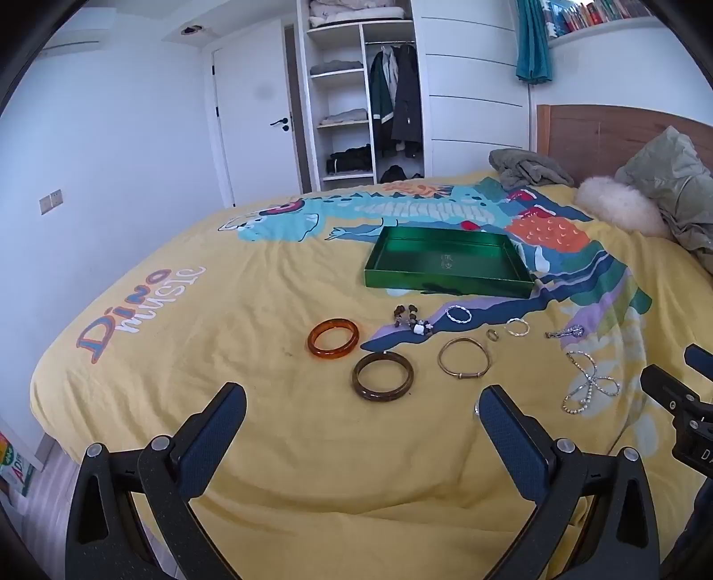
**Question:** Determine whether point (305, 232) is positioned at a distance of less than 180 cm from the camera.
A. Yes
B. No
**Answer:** A. Yes

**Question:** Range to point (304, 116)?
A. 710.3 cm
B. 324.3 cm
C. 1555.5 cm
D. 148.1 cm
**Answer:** D. 148.1 cm

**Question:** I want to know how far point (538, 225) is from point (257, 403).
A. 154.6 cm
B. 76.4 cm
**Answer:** B. 76.4 cm

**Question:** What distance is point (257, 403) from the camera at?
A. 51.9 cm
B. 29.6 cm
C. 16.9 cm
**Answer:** B. 29.6 cm

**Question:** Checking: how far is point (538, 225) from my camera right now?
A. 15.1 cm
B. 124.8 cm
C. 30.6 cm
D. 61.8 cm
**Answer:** D. 61.8 cm

